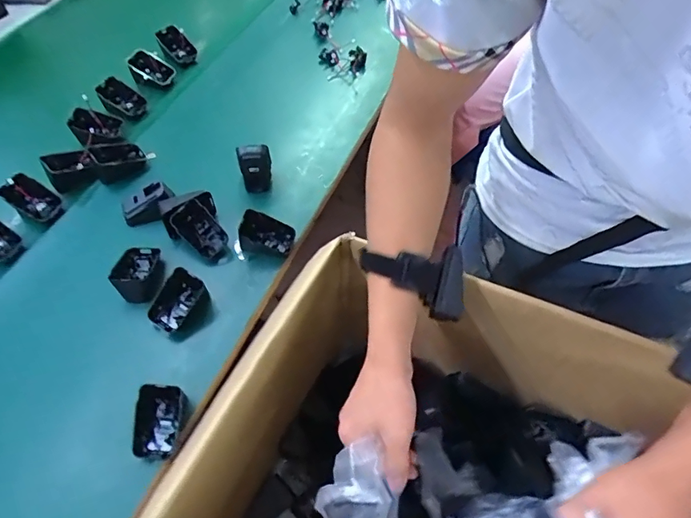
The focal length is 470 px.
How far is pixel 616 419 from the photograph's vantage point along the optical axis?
565 millimetres

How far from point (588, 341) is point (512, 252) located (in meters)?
0.143

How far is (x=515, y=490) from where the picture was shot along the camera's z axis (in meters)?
0.568

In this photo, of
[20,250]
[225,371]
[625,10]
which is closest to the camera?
[625,10]

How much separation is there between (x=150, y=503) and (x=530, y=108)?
52.1 cm

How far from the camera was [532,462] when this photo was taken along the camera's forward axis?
0.582 meters

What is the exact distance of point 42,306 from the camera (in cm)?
61.2

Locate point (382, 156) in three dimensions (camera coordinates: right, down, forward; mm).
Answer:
(34, -95, 435)

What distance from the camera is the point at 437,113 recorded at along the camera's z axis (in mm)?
413

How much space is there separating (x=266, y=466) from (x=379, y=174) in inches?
16.45

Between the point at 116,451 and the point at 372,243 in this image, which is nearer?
the point at 372,243

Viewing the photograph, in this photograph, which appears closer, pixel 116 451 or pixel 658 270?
pixel 658 270

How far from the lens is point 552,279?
0.564 meters

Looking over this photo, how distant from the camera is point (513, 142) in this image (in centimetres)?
52.4

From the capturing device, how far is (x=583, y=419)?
0.599 meters

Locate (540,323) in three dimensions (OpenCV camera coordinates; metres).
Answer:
(0.199, 0.065, 0.481)

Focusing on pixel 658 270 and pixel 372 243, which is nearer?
pixel 372 243

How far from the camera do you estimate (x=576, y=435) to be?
1.938 ft

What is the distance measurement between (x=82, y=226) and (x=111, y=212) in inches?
1.65

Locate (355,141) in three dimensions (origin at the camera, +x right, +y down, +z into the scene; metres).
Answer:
(0.015, -0.180, 0.717)

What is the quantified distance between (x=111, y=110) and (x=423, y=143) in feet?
1.816

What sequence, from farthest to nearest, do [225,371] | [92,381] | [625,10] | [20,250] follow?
[92,381] > [20,250] > [225,371] > [625,10]

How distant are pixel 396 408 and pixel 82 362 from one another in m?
0.478
